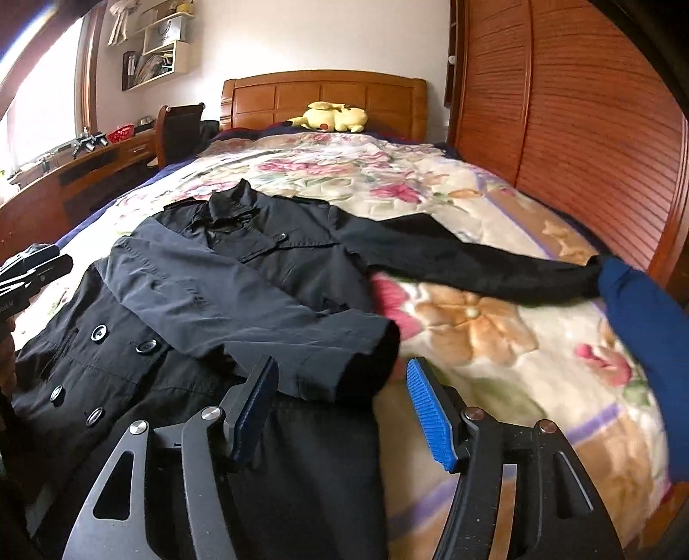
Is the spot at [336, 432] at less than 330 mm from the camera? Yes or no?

Yes

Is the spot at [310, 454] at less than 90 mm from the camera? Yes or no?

No

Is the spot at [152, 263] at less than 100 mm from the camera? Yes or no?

No

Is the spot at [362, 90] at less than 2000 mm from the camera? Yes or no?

Yes

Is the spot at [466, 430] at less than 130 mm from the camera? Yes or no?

Yes

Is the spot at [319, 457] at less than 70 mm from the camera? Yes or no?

No

